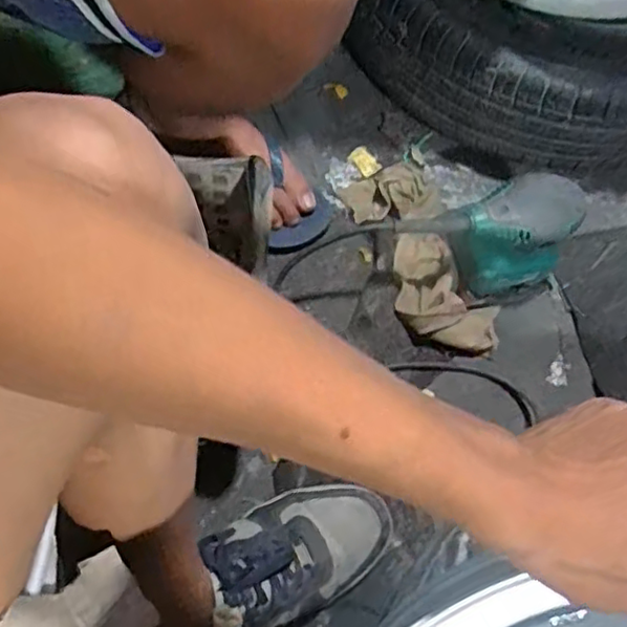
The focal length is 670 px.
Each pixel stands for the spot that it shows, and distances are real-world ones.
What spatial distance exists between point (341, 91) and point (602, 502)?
0.66 m

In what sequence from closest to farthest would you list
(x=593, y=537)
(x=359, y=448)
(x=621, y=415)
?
(x=359, y=448)
(x=593, y=537)
(x=621, y=415)

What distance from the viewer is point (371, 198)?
0.78 m

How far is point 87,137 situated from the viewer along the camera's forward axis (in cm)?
26.1

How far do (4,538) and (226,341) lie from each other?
0.17m

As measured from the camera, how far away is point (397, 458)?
235 mm

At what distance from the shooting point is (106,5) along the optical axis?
38.0cm

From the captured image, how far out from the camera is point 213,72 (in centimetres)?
41.5

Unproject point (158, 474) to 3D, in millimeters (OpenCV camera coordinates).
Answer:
(-91, 94, 393)

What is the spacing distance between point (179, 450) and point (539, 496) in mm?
220

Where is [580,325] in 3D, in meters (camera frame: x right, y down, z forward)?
(0.288, 0.013, 0.724)

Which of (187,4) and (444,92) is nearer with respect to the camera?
(187,4)

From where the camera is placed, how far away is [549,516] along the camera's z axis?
256 millimetres

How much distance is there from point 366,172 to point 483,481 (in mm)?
585

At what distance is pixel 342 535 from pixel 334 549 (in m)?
0.01

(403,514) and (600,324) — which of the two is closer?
(403,514)

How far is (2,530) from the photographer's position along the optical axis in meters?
0.30

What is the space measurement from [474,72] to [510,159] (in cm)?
12.1

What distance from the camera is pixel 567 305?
0.73m

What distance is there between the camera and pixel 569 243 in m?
0.76

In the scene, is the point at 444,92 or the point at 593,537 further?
the point at 444,92

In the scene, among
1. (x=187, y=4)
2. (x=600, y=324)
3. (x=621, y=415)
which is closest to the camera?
(x=621, y=415)

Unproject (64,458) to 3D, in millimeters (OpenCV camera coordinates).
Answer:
(-116, 67, 312)
